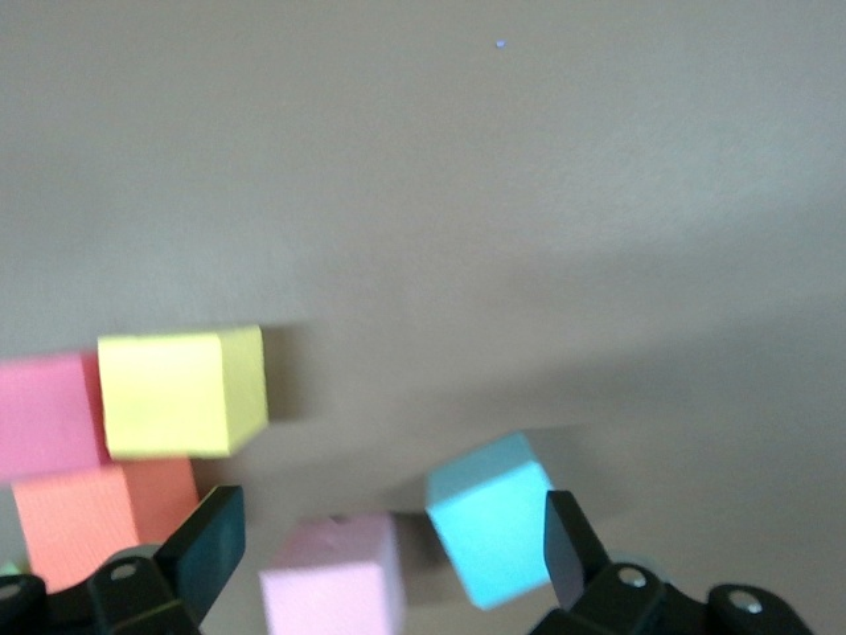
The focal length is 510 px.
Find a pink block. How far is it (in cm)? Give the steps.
Pixel: (50, 400)
Endpoints: (41, 358), (55, 472)
Size in pixels = sqrt((55 - 41)^2 + (472 - 358)^2) = 115 px
Actual size ≈ 5.9 cm
Distance from the camera = focal length * actual size / size in pixels = 510 * 5.9 / 115 = 26.2 cm
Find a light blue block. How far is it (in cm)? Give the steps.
Pixel: (485, 496)
Endpoints: (469, 454), (532, 589)
Size in pixels = sqrt((532 - 469)^2 + (589 - 454)^2) = 149 px
Actual size ≈ 7.7 cm
Distance from the camera = focal length * actual size / size in pixels = 510 * 7.7 / 149 = 26.4 cm
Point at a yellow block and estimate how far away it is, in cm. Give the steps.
Pixel: (187, 393)
Endpoints: (179, 334), (188, 456)
Size in pixels = sqrt((188 - 179)^2 + (456 - 334)^2) = 122 px
Actual size ≈ 6.2 cm
Distance from the camera = focal length * actual size / size in pixels = 510 * 6.2 / 122 = 25.9 cm
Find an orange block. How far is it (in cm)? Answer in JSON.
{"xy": [81, 516], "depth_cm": 25.9}
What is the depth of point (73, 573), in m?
0.26
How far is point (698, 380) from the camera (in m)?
0.31
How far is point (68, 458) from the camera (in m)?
0.26
